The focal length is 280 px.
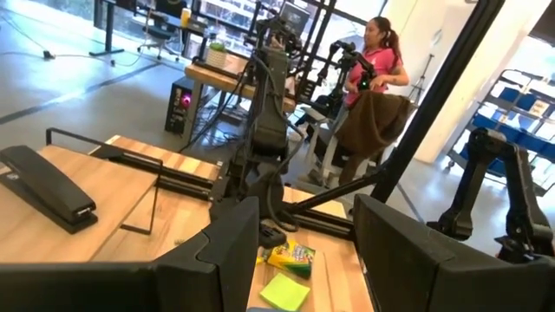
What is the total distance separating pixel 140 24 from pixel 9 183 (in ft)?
15.455

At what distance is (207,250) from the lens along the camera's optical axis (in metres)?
0.064

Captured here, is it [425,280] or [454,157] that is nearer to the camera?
[425,280]

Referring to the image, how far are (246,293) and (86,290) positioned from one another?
0.056m

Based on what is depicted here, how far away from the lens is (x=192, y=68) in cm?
188.3

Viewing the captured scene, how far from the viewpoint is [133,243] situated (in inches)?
22.27

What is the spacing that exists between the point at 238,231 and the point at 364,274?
73.3 centimetres

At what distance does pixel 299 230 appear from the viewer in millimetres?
791

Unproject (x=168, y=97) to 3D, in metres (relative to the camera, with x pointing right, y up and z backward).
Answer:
(-1.392, 0.766, -3.490)

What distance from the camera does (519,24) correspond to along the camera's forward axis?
3.569 metres

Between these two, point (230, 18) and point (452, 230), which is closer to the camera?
point (452, 230)

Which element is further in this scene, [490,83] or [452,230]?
[490,83]

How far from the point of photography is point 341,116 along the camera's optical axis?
6.747 feet

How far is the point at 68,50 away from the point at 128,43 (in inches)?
37.61

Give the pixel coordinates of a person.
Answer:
(375,61)

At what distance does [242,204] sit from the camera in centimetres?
9.5

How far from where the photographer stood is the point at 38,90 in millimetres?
2602

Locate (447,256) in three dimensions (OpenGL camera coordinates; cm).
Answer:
(3.6, -2.1, -6.1)
